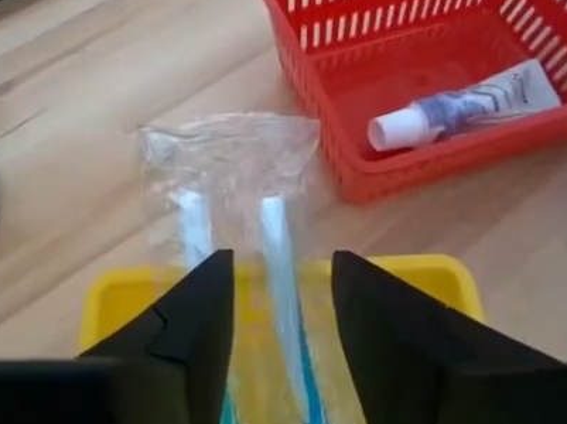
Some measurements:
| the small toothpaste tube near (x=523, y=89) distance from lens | 21.2 cm |
